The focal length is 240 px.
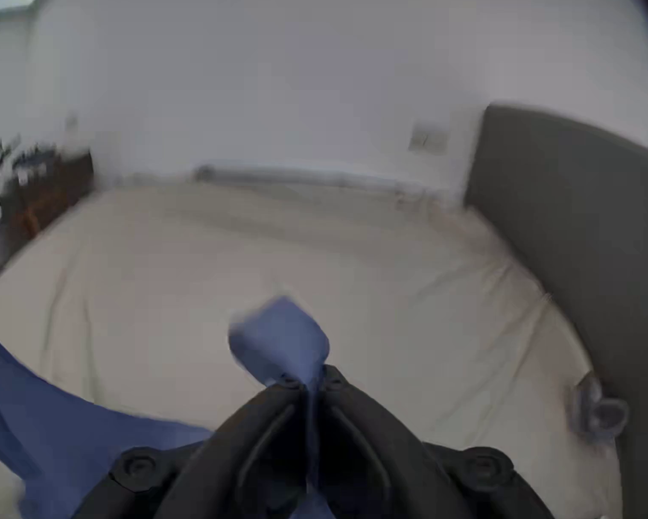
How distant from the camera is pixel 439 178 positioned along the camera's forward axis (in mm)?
1089

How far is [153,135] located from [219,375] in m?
1.349

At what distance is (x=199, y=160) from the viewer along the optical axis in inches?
43.49

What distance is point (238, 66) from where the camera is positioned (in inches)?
32.78

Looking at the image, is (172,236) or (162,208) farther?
(162,208)

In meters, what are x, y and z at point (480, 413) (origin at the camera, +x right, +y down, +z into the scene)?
(0.254, 0.241, 0.284)

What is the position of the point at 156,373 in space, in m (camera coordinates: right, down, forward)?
(-0.269, 0.183, 0.303)

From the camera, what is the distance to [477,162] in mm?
954

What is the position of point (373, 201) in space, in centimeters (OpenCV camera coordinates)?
(20.0, -23.1, 94.5)

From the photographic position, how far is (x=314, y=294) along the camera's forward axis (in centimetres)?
49.2

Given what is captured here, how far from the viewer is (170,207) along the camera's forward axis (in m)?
0.804

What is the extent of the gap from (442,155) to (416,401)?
3.595ft

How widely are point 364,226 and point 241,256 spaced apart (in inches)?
15.21

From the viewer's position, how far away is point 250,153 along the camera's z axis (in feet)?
3.569

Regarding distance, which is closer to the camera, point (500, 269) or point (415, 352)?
point (415, 352)

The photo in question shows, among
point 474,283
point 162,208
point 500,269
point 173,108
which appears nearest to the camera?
point 474,283

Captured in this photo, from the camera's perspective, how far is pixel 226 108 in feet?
3.128

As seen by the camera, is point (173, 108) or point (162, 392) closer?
point (162, 392)

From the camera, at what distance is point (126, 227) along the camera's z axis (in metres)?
0.670

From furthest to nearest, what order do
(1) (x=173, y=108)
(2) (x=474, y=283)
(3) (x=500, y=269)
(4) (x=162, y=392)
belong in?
1. (1) (x=173, y=108)
2. (3) (x=500, y=269)
3. (2) (x=474, y=283)
4. (4) (x=162, y=392)

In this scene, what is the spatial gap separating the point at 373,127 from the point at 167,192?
0.987 metres

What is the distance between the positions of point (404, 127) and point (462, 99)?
32.6cm

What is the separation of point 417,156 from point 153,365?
48.35 inches
